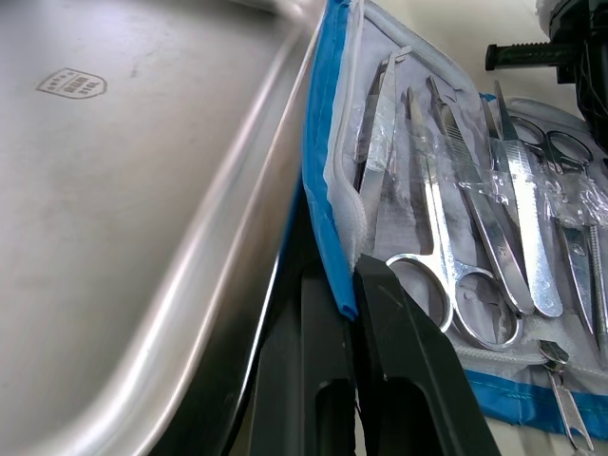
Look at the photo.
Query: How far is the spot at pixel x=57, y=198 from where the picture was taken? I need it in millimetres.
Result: 118 millimetres
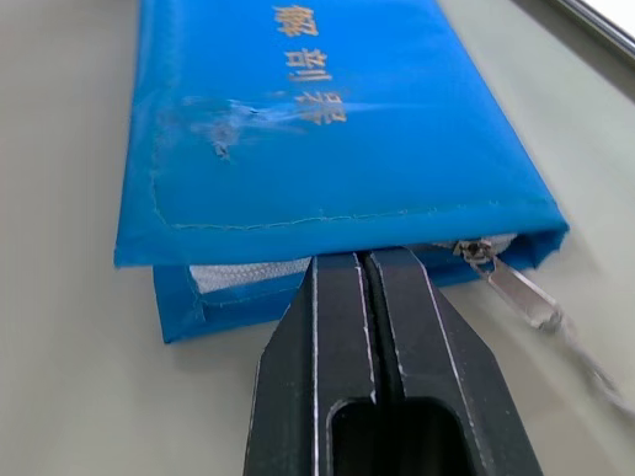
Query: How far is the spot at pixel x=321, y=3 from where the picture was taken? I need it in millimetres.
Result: 150 millimetres
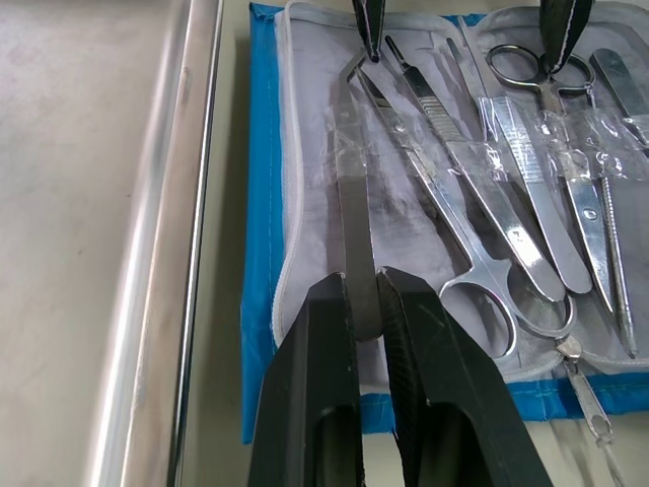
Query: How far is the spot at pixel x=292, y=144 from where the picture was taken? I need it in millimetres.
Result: 137 millimetres
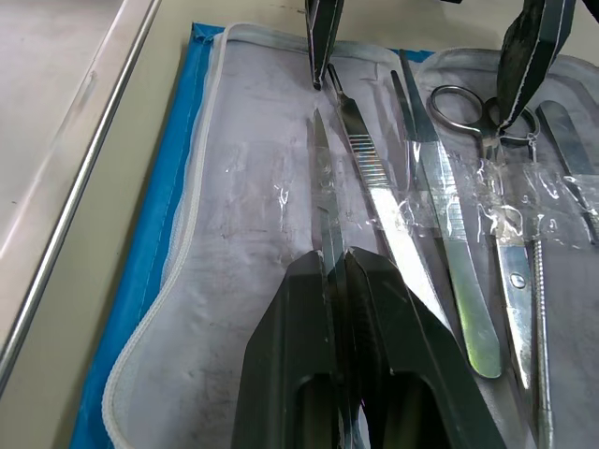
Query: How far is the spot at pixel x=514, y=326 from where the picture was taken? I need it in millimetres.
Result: 103 millimetres
